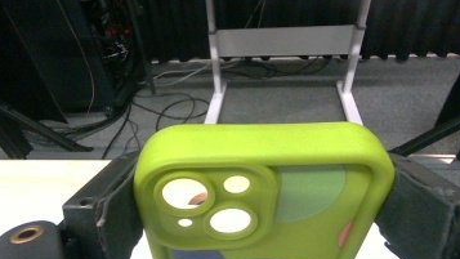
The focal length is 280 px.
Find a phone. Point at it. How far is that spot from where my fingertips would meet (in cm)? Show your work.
Where the fingertips would meet: at (252, 167), depth ≈ 11.2 cm
Phone: at (262, 195), depth ≈ 7.6 cm
Forward = object depth − fingertip depth = 7.6 − 11.2 = -3.6 cm
Right of the fingertips ≈ 0.0 cm
Down from the fingertips ≈ 0.5 cm
Straight-line distance = √(forward² + right² + down²) = √((-3.6)² + 0.0² + 0.5²) = 3.6 cm
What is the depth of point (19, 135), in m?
1.37
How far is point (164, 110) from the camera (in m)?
1.68
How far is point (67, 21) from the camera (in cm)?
118.4
